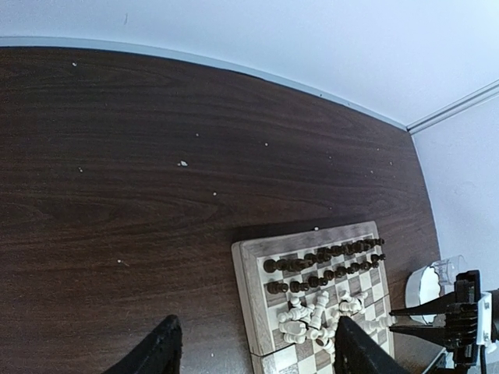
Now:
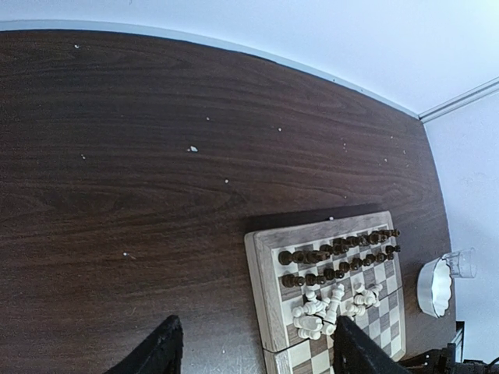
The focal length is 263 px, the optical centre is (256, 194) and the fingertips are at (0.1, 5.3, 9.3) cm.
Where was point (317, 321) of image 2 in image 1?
[301, 326]
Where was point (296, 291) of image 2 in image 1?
[281, 298]
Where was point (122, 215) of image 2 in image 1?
[117, 225]
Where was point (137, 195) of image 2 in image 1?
[131, 207]
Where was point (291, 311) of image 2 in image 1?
[276, 316]
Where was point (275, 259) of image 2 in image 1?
[260, 267]
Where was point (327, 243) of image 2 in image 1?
[312, 252]
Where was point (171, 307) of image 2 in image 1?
[162, 311]
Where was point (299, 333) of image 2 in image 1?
[285, 337]
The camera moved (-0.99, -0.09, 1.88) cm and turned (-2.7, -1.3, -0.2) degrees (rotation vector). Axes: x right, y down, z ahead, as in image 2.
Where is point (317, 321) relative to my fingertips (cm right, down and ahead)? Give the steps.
Match in image 1: (301, 326)
Lens distortion: too large to triangulate
Depth ≈ 28.1 cm
Right of the camera ≈ 7.2 cm
Down from the camera ≈ 15.0 cm
From the fingertips = (right, down, depth) - fingertips = (7.2, 15.0, 28.1) - (0.1, 5.3, 9.3) = (7.1, 9.7, 18.8) cm
Between the fingers? no
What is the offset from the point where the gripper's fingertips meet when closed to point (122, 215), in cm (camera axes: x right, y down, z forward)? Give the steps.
Match in image 1: (117, 225)
Lens distortion: too large to triangulate
Depth ≈ 24.3 cm
Right of the camera ≈ -13.6 cm
Down from the camera ≈ 2.1 cm
From the fingertips = (right, down, depth) - fingertips = (-13.6, 2.1, 24.3) - (0.1, 5.3, 9.3) = (-13.7, -3.2, 15.0) cm
Between the fingers? no
